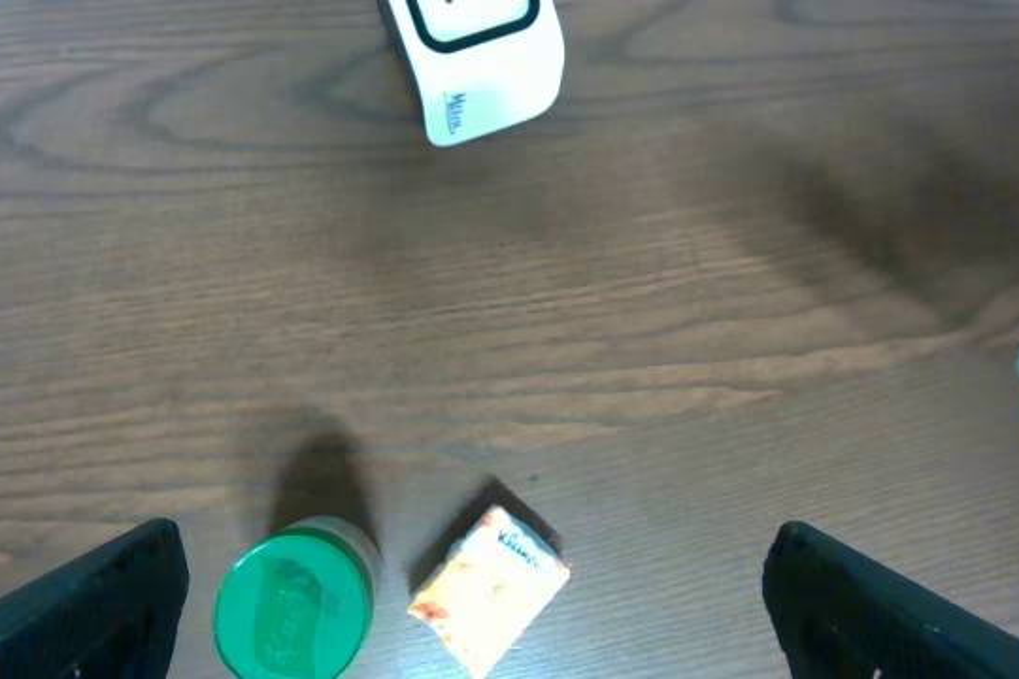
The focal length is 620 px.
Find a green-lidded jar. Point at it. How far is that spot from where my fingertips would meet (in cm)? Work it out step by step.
Where the fingertips would meet: at (465, 556), depth ~ 9.5 cm
Green-lidded jar: at (300, 585), depth ~ 25.9 cm
Forward = object depth - fingertip depth = 25.9 - 9.5 = 16.4 cm
Right of the fingertips ~ -7.1 cm
Down from the fingertips ~ 7.0 cm
Straight-line distance = sqrt(forward**2 + right**2 + down**2) = sqrt(16.4**2 + (-7.1)**2 + 7.0**2) = 19.2 cm
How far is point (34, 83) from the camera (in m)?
0.38
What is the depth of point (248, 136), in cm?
38.3
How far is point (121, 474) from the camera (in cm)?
34.1
